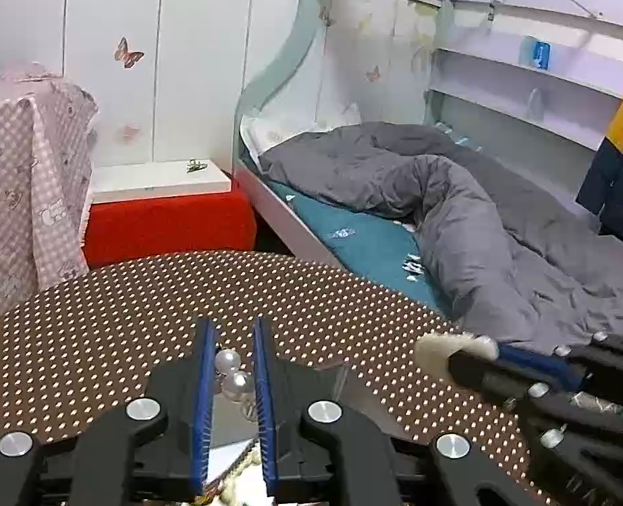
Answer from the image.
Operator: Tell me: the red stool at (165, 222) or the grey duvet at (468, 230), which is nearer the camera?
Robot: It looks like the grey duvet is nearer.
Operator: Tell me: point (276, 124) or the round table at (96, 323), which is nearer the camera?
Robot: It looks like the round table at (96, 323) is nearer.
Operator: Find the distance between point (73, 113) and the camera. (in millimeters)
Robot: Close to 1176 mm.
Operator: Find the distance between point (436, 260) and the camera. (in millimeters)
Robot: 1018 mm, roughly.
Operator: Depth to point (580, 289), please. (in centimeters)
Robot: About 94.4 cm.
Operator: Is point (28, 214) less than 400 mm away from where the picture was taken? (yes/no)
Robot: no
